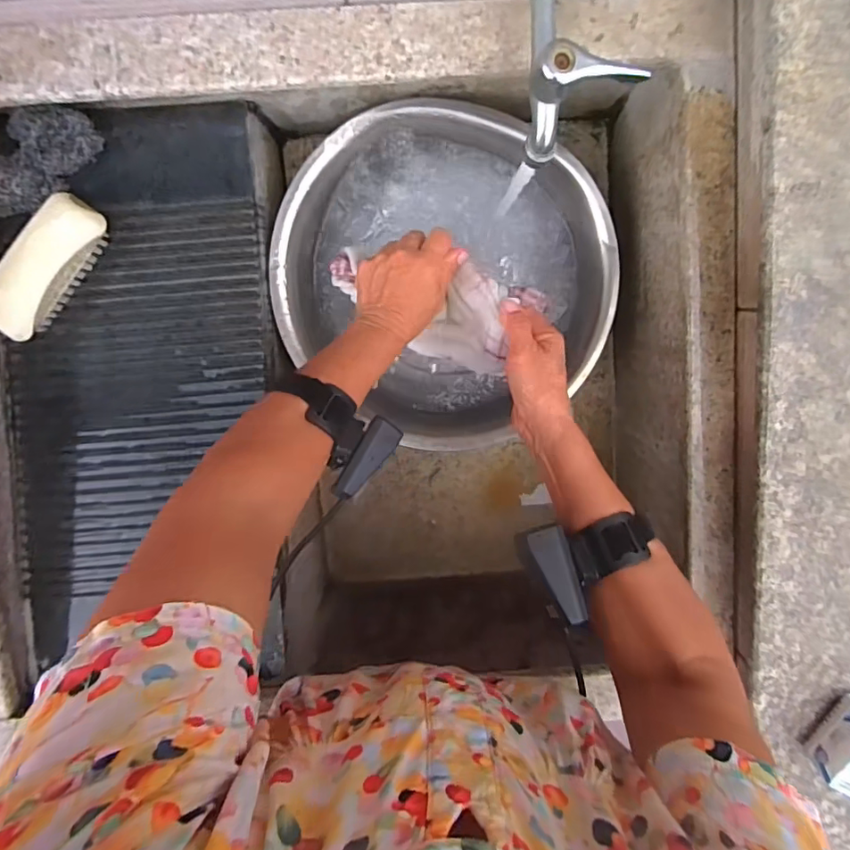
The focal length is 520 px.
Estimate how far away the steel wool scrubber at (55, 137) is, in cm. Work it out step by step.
Opposite edges: (10, 139), (104, 139)
True size ≈ 8.5 cm
Apparent size = 104 - 10 = 94 px
Depth = focal length * true size / apparent size = 520 * 8.5 / 94 = 47.0 cm
